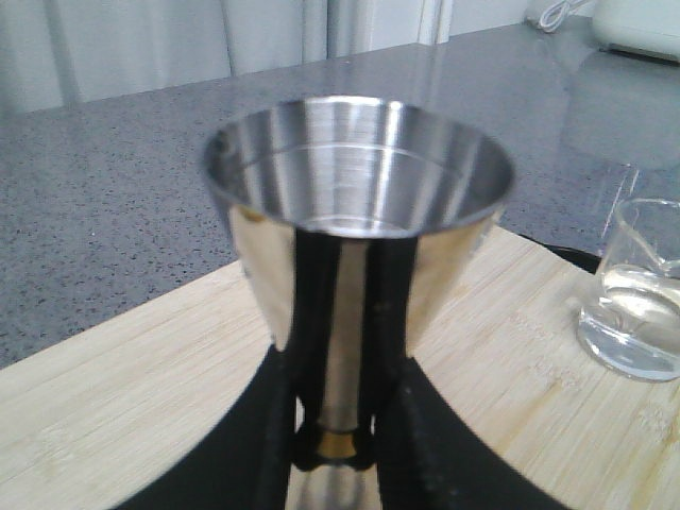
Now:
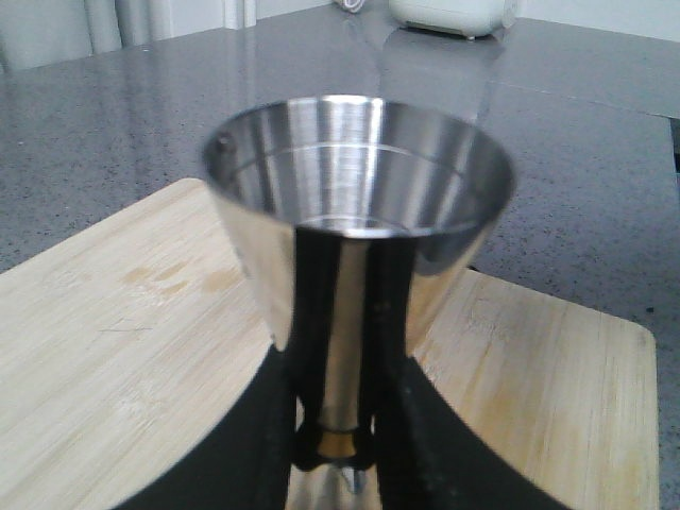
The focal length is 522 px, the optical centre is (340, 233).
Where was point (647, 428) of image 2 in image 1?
out of view
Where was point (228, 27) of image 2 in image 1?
[422, 42]
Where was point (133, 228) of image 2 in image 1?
hidden
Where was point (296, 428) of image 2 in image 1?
on the gripper
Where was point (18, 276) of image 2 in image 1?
hidden
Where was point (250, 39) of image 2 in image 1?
[440, 55]
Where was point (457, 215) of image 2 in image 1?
moved
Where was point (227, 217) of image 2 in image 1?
moved
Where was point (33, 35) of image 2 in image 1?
[257, 43]
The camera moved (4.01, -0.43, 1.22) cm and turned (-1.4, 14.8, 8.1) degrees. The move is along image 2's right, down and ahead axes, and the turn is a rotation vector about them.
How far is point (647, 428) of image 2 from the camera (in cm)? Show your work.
Match in image 1: out of view, so can't triangulate
Depth by eye ≈ 19.7 cm
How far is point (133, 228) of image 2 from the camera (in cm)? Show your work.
Match in image 1: hidden, so can't triangulate
Depth by eye ≈ 28.5 cm
